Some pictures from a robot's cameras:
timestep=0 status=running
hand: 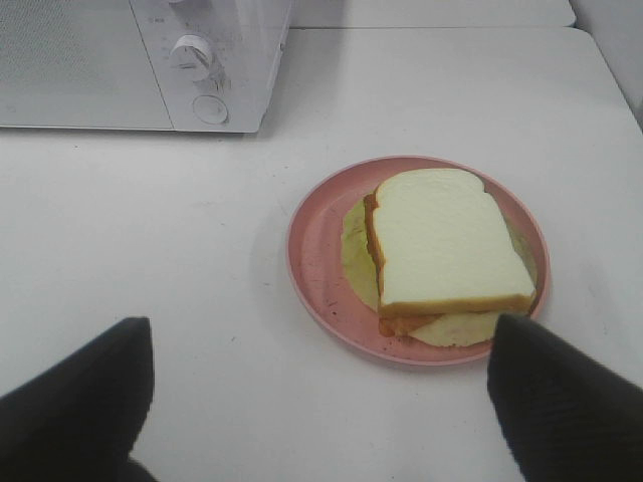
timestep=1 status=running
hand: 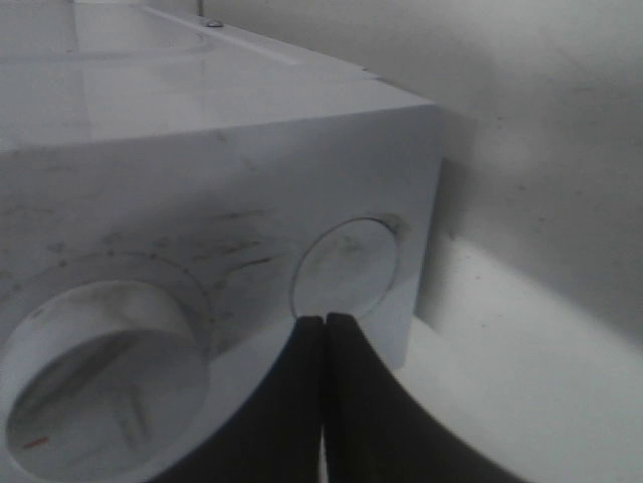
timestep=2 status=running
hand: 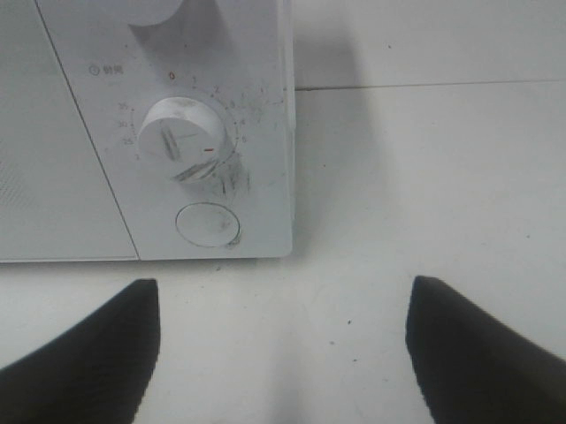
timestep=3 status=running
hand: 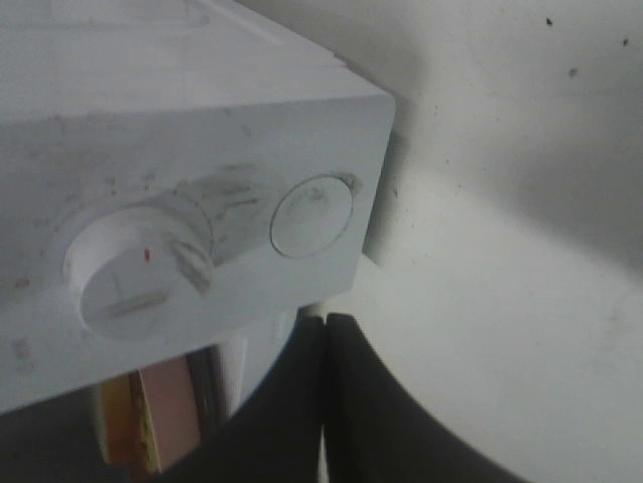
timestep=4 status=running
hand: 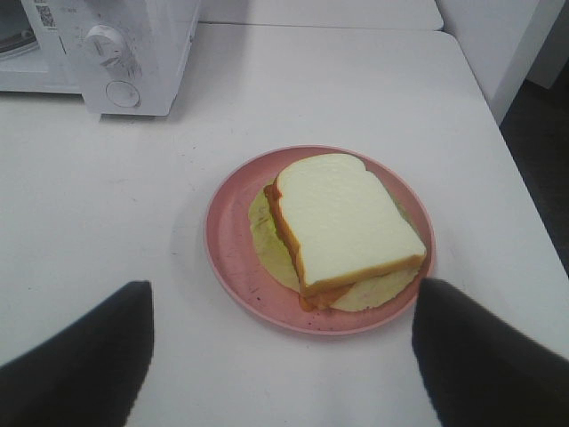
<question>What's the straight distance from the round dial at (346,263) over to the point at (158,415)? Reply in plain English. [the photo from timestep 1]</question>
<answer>2.3 inches</answer>
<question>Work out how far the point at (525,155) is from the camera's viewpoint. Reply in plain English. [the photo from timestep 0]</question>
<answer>Depth: 20.3 inches.</answer>
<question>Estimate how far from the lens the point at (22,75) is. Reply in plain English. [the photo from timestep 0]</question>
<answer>I'd say 19.7 inches.</answer>
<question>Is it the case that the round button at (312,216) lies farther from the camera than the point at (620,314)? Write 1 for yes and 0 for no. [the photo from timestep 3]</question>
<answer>1</answer>
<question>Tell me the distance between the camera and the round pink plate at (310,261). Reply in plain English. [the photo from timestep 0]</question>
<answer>Its depth is about 17.1 inches.</answer>
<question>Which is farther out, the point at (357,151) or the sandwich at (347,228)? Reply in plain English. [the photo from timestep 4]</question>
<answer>The more distant is the point at (357,151).</answer>
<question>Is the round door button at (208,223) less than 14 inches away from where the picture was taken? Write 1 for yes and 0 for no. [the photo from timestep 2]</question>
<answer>1</answer>
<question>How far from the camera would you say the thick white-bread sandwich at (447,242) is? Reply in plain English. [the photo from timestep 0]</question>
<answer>That's 15.0 inches.</answer>
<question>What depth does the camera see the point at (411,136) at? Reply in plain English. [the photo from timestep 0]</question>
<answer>Around 21.3 inches.</answer>
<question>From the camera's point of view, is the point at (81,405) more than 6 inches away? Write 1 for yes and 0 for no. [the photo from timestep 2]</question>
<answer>0</answer>
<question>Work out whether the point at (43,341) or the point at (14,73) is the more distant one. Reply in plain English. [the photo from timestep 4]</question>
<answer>The point at (14,73) is more distant.</answer>
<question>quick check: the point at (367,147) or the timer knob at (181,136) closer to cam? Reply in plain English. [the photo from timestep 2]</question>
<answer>That would be the timer knob at (181,136).</answer>
